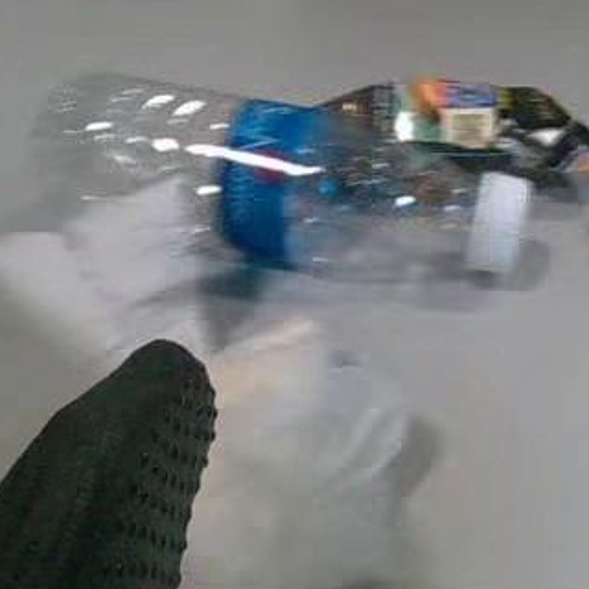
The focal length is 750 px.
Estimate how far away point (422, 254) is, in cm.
24.1
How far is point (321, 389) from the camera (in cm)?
15.8
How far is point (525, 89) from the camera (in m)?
0.279
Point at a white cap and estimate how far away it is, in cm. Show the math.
Pixel: (505, 196)
Opposite edges: (489, 270), (508, 175)
Apparent size = √((508 − 489)² + (270 − 175)²) = 97 px
Real size ≈ 2.9 cm
Distance = focal length × real size ÷ apparent size = 750 × 2.9 ÷ 97 = 22.4 cm
